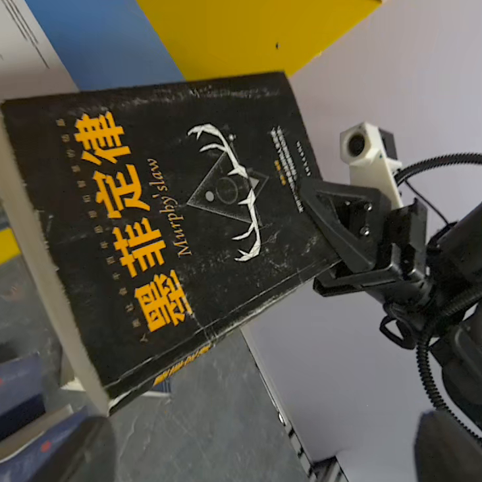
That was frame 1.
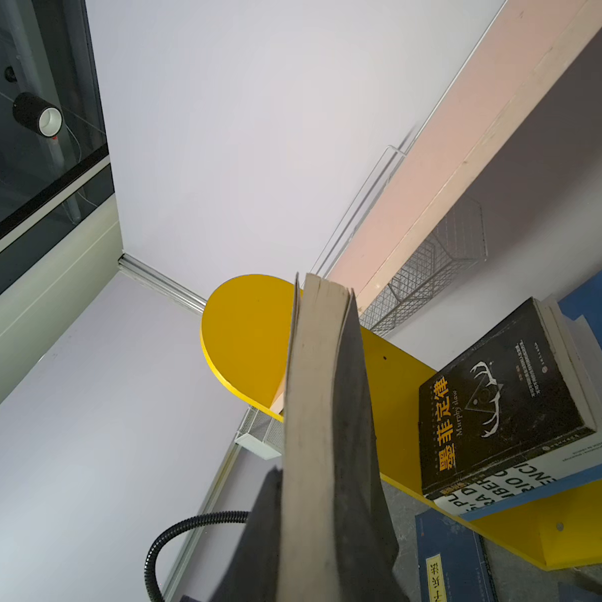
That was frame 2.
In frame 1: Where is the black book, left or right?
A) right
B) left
B
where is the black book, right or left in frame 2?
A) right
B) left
A
